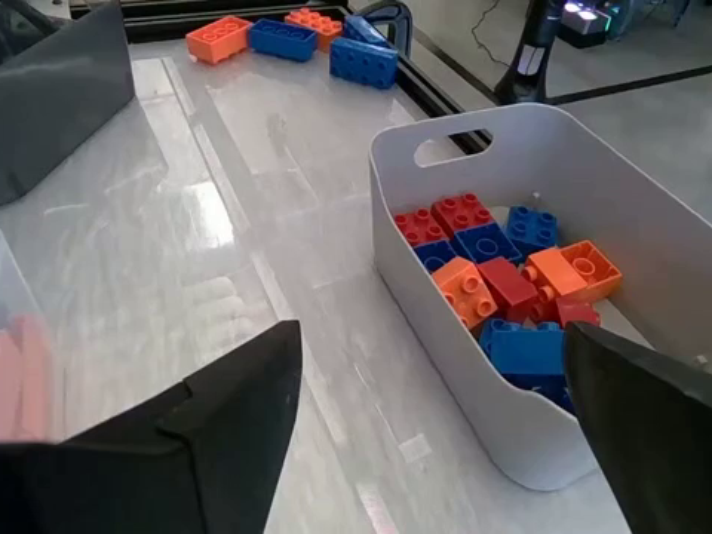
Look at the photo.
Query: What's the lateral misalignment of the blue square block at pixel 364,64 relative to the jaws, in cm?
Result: 2.8 cm to the left.
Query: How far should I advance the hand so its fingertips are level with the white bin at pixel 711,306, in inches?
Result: 4.9 in.
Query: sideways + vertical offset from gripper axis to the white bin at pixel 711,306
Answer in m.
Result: 0.157 m to the right, 0.049 m down.
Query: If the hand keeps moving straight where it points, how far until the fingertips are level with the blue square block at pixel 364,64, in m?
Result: 0.400 m.
